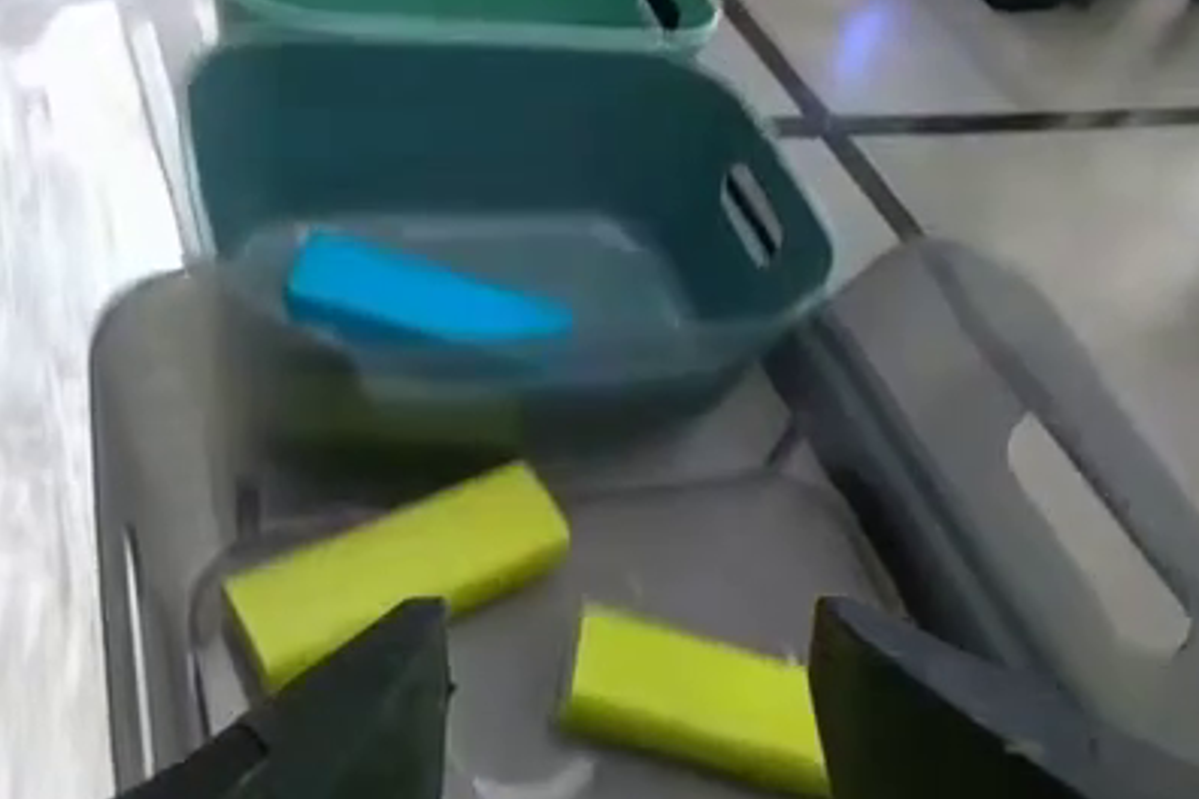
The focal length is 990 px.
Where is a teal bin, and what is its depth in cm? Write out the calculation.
Location: (555, 149)
Edges: (212, 240), (826, 259)
Size in pixels = sqrt((826 - 212)^2 + (259 - 240)^2) = 614 px
Actual size ≈ 17.1 cm
Distance from the camera = focal length * actual size / size in pixels = 990 * 17.1 / 614 = 27.6 cm
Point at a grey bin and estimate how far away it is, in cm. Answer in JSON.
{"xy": [1127, 594], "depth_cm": 20.5}
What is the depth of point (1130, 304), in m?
1.948
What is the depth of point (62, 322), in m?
0.261
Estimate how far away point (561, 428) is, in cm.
24.8
